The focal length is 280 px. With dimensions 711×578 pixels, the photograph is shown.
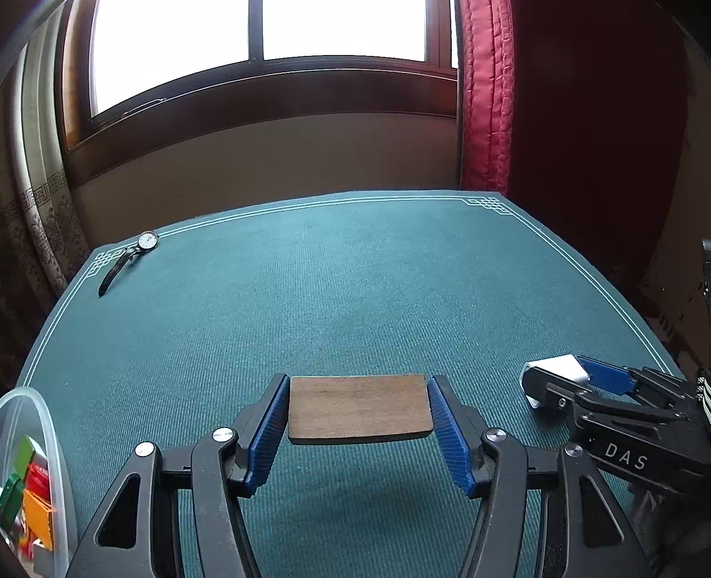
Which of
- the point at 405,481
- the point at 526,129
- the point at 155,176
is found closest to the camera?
the point at 405,481

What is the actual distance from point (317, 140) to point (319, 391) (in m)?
0.608

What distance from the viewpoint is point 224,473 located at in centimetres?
5.8

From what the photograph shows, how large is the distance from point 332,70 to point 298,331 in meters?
0.596

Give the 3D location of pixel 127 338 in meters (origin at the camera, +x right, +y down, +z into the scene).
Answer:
(-0.212, 0.043, 0.194)

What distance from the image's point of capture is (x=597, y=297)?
0.239m

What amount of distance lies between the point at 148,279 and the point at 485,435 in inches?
13.62

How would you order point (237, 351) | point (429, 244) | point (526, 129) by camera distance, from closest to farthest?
1. point (237, 351)
2. point (429, 244)
3. point (526, 129)

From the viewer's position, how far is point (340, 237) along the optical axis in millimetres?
312

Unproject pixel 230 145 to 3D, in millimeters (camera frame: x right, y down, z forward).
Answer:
(-278, -324, 528)

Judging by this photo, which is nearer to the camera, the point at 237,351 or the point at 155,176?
the point at 237,351

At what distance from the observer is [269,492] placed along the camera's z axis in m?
0.115

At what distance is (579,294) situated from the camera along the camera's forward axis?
0.242 metres

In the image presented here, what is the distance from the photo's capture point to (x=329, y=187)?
0.645 meters

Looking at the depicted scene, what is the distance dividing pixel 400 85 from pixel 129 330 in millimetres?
707

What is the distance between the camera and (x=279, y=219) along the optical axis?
353mm

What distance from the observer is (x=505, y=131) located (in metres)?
0.422

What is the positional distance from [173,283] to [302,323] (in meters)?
0.162

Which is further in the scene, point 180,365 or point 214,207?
point 214,207

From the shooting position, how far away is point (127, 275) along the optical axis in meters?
0.275

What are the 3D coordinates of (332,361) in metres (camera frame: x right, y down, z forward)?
(-0.015, 0.049, 0.184)

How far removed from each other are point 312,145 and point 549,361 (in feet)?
2.015
